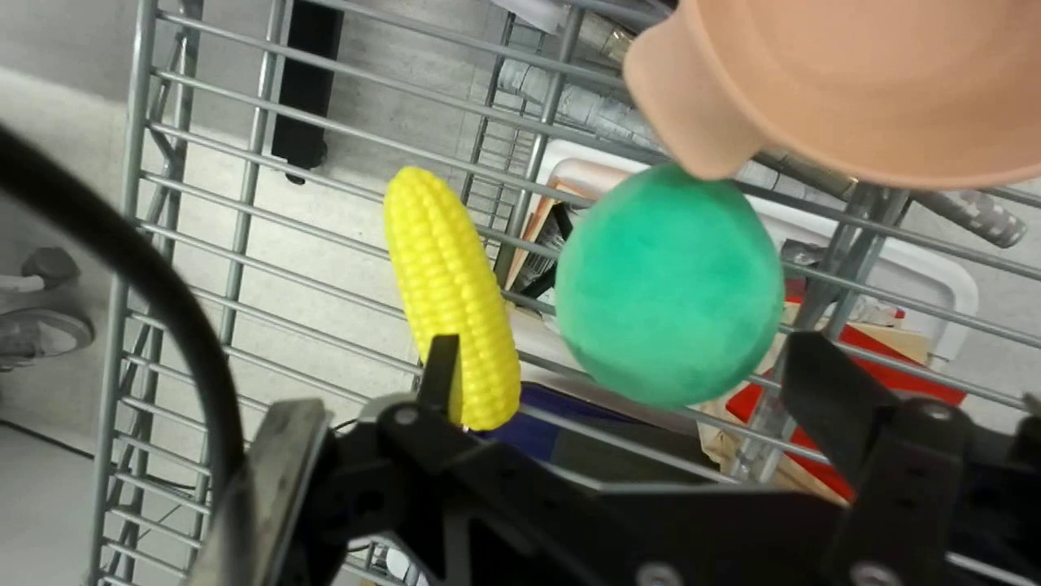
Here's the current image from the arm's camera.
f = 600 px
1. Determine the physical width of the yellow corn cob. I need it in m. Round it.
approximately 0.03 m
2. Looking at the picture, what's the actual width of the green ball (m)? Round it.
approximately 0.07 m
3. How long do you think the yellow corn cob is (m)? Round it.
approximately 0.09 m
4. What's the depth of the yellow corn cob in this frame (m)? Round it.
approximately 0.19 m
